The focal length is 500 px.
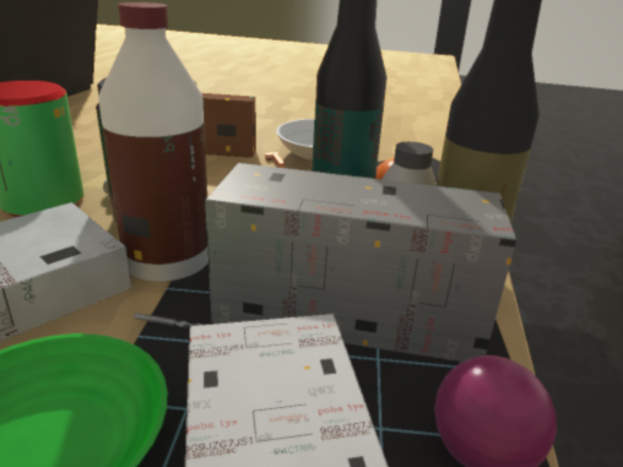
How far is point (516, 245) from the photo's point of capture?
71.78 inches

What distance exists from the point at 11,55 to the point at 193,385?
659 mm

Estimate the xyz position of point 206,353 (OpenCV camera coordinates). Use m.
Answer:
(-0.049, 0.056, 0.238)

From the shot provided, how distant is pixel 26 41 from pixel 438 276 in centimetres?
68.3

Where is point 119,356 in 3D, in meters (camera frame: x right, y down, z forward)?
(-0.108, 0.069, 0.289)

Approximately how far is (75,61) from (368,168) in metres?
0.609

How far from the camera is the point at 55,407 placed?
27.5 cm

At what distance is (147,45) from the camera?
32.2cm

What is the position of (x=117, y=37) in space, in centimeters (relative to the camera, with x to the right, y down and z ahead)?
(-53.0, -53.6, 136.9)

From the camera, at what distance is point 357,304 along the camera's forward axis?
0.317m

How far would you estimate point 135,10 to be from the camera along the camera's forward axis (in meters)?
0.311

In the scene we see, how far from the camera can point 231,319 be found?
1.122 ft

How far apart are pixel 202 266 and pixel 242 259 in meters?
0.098

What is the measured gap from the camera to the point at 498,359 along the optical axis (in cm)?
24.8

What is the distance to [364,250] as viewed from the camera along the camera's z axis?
298 millimetres

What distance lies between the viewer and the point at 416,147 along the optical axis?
39.6 centimetres
